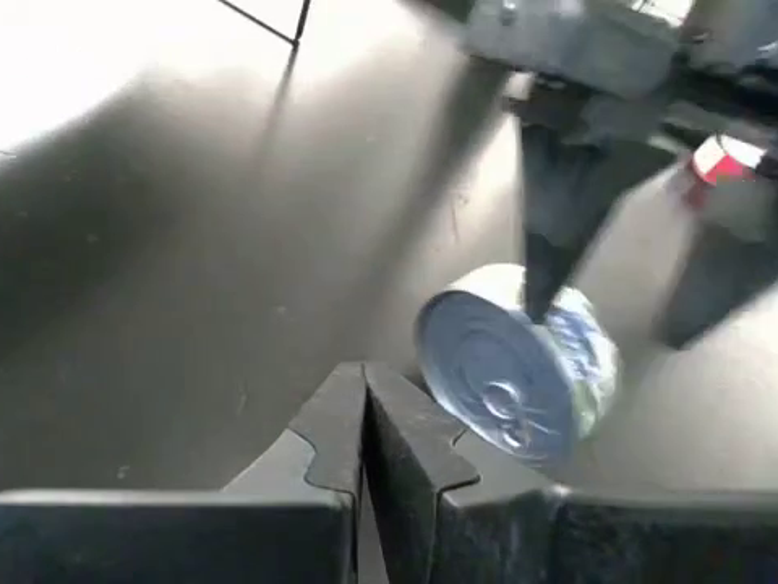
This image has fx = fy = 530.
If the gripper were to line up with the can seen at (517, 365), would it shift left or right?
Right.
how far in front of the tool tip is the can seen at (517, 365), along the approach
8.7 centimeters.
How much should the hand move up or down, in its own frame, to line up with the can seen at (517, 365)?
Down 4.0 centimeters.
